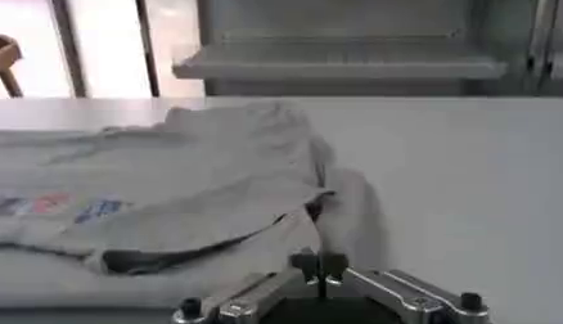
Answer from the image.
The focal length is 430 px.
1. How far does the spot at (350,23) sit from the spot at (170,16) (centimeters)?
roughly 75.5 centimeters
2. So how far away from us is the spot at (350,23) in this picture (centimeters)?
roughly 145.7 centimeters
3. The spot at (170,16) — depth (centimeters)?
roughly 175.6 centimeters
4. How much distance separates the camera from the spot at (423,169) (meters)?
roughly 0.407 meters
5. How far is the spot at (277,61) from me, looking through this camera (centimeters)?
roughly 121.3 centimeters
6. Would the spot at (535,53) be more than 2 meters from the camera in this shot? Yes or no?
no
